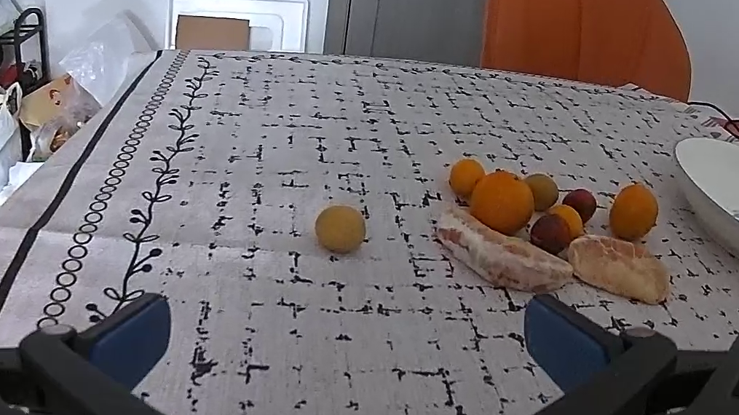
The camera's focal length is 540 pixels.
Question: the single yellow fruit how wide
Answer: 29 millimeters

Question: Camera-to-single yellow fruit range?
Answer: 297 millimeters or so.

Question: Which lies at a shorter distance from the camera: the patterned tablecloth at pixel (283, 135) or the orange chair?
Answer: The patterned tablecloth is in front.

